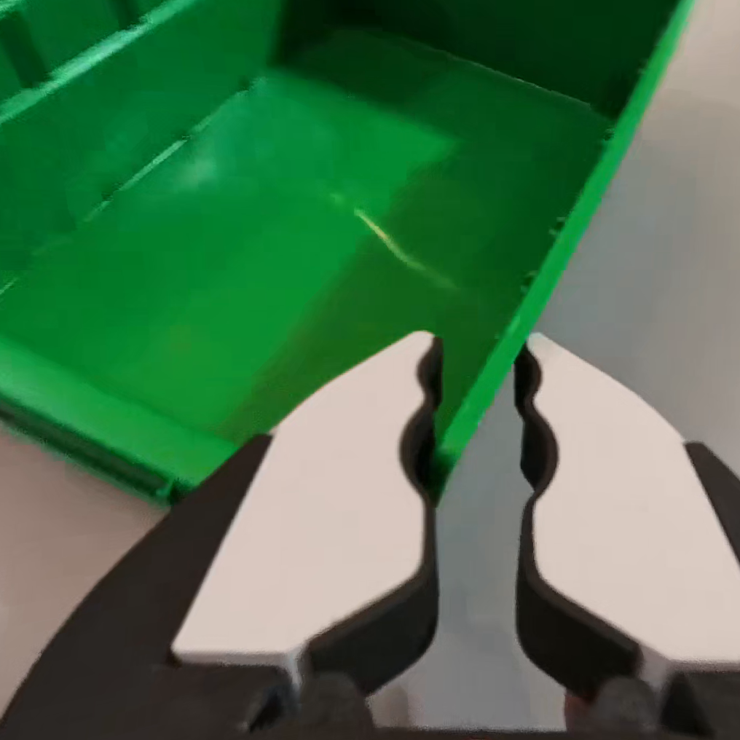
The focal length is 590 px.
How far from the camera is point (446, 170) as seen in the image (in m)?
0.281

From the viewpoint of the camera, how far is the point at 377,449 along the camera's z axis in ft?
0.309

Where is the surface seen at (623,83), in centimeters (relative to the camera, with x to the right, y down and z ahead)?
(13.2, -14.8, 28.3)

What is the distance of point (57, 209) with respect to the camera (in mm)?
259

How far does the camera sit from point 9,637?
18.9 centimetres

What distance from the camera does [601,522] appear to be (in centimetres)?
7.6

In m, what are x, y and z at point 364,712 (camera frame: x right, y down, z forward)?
(0.000, 0.034, 0.060)

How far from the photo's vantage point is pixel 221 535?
83mm

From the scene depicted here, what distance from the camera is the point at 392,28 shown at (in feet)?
1.100

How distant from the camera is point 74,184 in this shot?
0.856 ft

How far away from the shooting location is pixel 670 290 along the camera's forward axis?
9.40 inches
